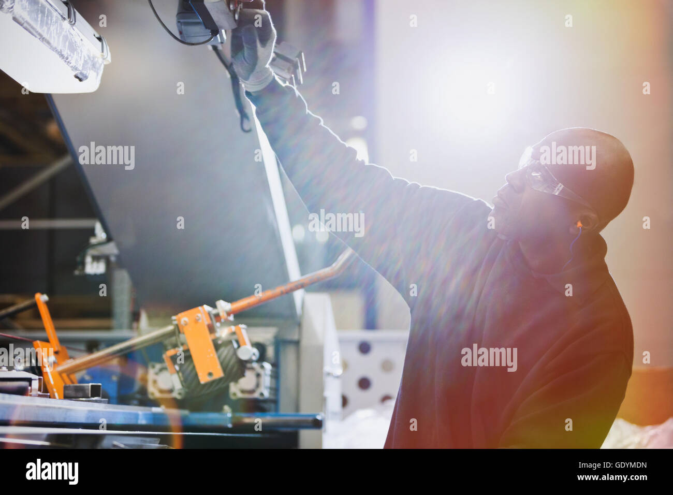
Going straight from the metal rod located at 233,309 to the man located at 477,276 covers 2.0 ft.
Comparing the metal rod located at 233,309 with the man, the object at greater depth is the metal rod.
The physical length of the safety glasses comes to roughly 0.6 ft.
